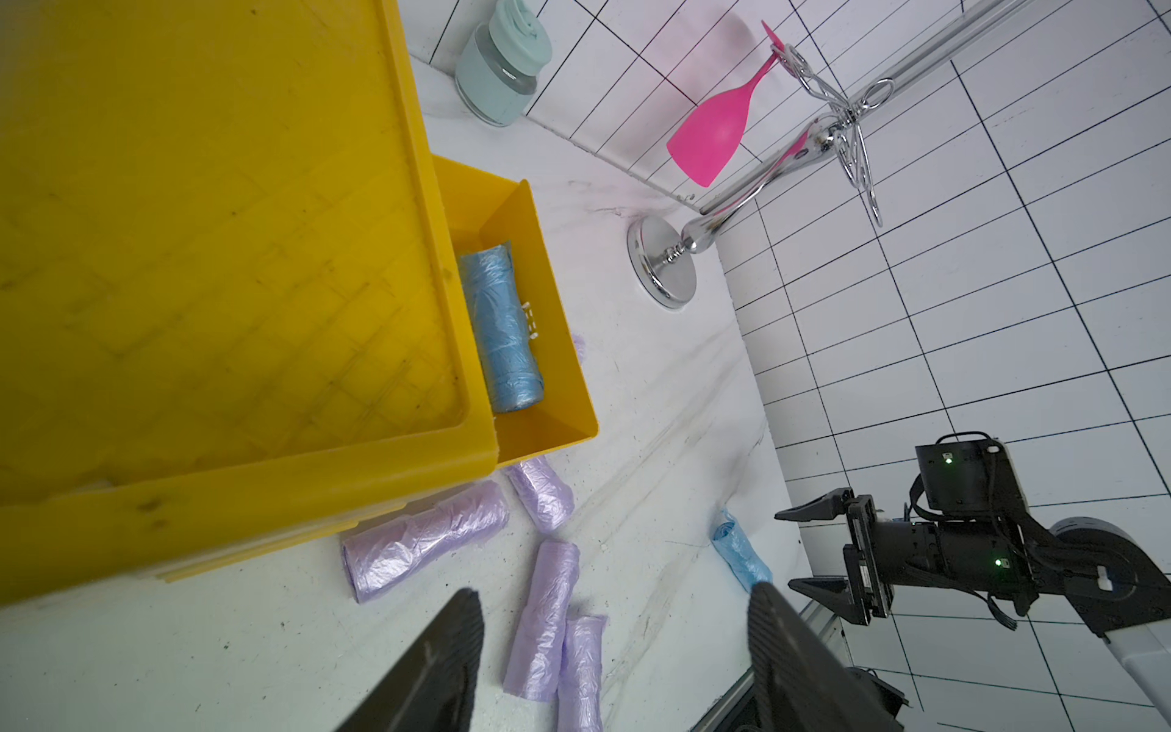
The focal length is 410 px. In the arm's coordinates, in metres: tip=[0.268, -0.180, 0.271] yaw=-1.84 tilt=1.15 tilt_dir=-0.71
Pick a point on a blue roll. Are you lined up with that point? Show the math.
Blue roll: pixel (514, 379)
Where the gripper would land if it went straight down: (321, 604)
Gap right in the picture ≈ 0.053 m
Gap up in the picture ≈ 0.127 m
Picture right, in the arm's axes = (cos(yaw), sin(yaw)) = (cos(-1.84), sin(-1.84)) = (-0.266, -0.964)
Picture up, in the arm's axes = (-sin(yaw), cos(yaw)) = (0.964, -0.266)
Move = gap right × picture right + gap up × picture up = 0.053 × (-0.266, -0.964) + 0.127 × (0.964, -0.266) = (0.108, -0.085) m
New position = tip + move = (0.268, -0.180) + (0.108, -0.085) = (0.376, -0.265) m
Length of the move = √(0.108² + (-0.085)²) = 0.137 m
Lined up (within 0.02 m)? 0.137 ≥ 0.02, so no
